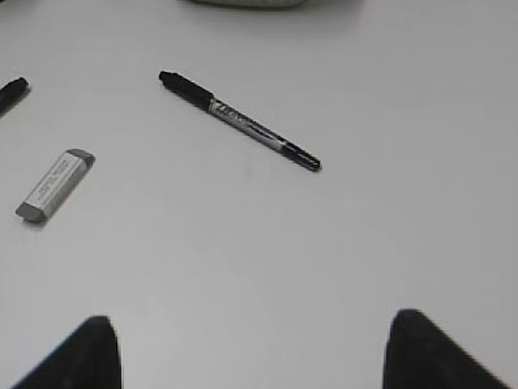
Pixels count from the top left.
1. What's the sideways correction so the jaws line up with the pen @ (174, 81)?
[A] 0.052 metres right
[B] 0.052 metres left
B
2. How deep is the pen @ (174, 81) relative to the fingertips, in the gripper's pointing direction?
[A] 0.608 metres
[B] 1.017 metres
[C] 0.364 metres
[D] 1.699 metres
C
